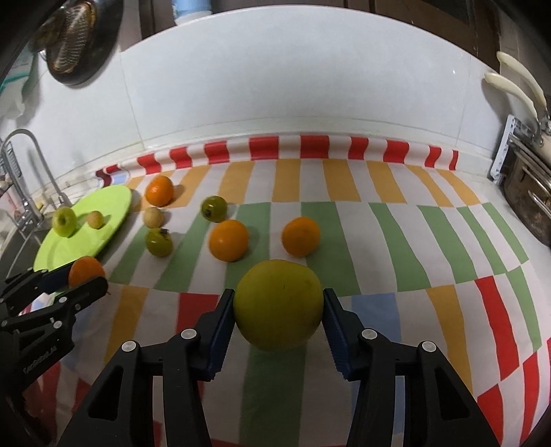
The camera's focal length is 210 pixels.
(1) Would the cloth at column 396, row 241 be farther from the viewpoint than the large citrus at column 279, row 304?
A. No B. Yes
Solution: B
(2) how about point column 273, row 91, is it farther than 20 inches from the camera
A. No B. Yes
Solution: A
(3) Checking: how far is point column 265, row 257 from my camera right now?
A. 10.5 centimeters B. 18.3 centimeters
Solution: B
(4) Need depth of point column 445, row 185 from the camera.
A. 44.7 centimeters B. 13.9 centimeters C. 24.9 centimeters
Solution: C
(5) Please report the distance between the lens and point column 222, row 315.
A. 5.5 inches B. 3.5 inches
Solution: B
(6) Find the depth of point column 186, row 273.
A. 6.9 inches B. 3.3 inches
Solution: A
